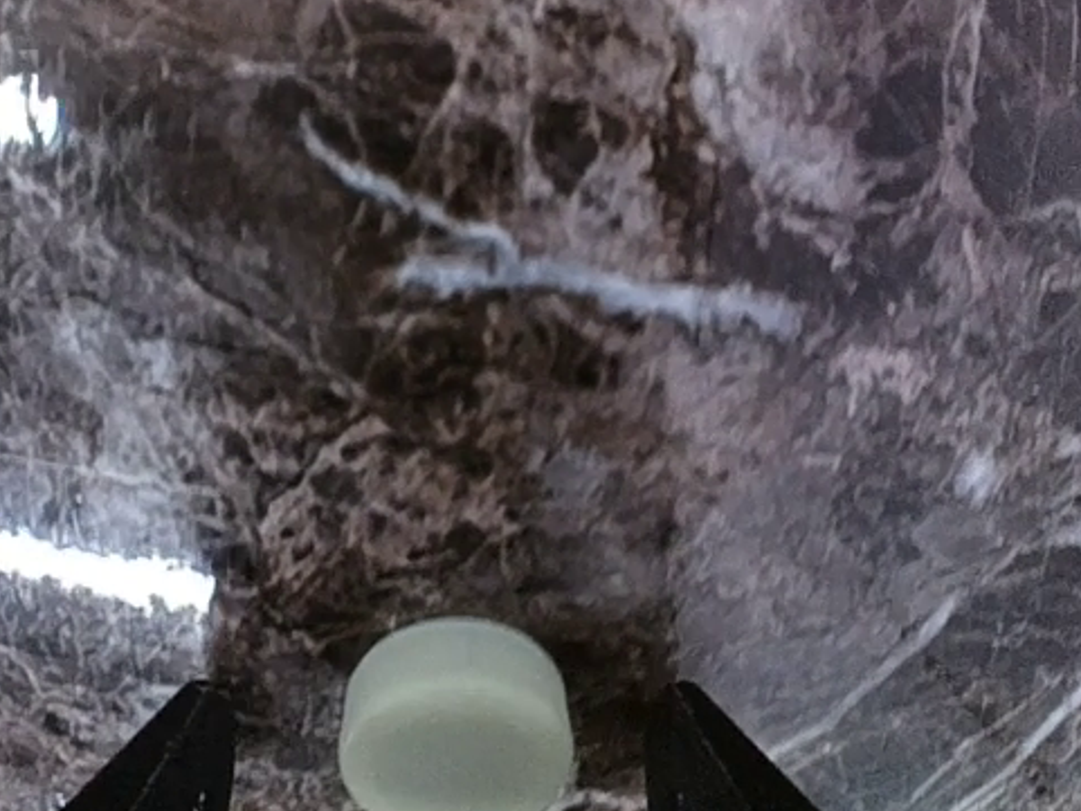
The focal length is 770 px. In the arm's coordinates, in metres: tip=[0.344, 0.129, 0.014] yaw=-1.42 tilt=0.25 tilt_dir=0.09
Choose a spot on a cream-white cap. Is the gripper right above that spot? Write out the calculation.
Cream-white cap: at (457, 746)
Going straight down, the gripper lands at: (442, 725)
Error right in the picture ~ 0.002 m
Error up in the picture ~ 0.004 m
Picture right, in the arm's axes = (cos(yaw), sin(yaw)) = (cos(-1.42), sin(-1.42)) = (0.150, -0.989)
Picture up, in the arm's axes = (-sin(yaw), cos(yaw)) = (0.989, 0.150)
Move = error right * picture right + error up * picture up = 0.002 * (0.150, -0.989) + 0.004 * (0.989, 0.150) = (0.004, -0.001) m
Goal = tip + move = (0.344, 0.129) + (0.004, -0.001) = (0.348, 0.128) m
Length of the move = sqrt(0.004**2 + (-0.001)**2) = 0.004 m
Lined up (within 0.02 m)? 0.004 < 0.02, so yes
